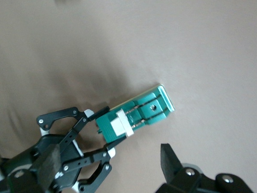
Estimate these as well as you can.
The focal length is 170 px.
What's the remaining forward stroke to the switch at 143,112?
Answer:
8.7 centimeters
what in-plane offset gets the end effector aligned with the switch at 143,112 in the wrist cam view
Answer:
4.4 centimeters to the right, then 1.2 centimeters up
